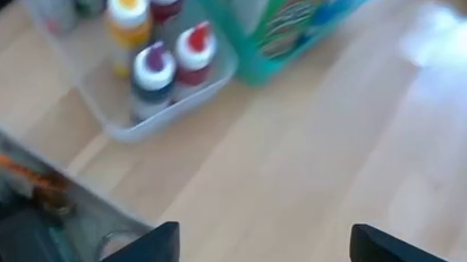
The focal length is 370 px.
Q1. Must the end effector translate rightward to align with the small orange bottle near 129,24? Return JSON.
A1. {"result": false}

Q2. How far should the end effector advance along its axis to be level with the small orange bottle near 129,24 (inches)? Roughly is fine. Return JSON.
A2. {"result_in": 8}

